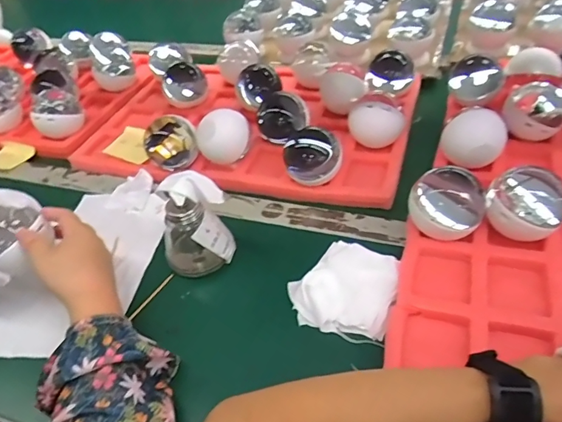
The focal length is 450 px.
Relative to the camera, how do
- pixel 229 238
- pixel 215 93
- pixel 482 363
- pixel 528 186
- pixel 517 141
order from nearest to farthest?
pixel 482 363
pixel 528 186
pixel 229 238
pixel 517 141
pixel 215 93

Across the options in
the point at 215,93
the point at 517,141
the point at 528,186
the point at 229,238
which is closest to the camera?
the point at 528,186

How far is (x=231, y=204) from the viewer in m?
0.607

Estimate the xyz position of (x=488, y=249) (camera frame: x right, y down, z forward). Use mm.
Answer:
(214, 39, 458)

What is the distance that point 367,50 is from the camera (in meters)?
0.835

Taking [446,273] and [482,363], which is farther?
[446,273]

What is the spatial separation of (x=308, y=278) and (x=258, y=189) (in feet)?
0.614

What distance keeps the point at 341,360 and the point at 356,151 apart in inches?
12.70

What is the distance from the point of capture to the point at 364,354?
1.398 feet

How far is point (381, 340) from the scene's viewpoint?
0.432 meters

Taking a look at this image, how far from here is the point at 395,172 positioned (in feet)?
1.983

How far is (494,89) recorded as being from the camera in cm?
63.3

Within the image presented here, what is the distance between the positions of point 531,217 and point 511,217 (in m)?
0.020

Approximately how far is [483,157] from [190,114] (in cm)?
48.0

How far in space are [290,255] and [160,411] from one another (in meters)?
0.225

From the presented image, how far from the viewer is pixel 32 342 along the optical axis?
1.610 feet

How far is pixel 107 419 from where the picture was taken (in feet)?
1.146

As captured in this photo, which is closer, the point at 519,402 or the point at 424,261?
the point at 519,402

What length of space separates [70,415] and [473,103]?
2.046 feet

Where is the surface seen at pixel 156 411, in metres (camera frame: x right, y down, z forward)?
(-0.103, 0.165, 0.377)

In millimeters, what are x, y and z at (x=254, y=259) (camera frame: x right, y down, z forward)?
(-32, 58, 540)

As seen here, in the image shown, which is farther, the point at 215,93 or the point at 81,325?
the point at 215,93

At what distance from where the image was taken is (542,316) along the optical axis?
39.4cm
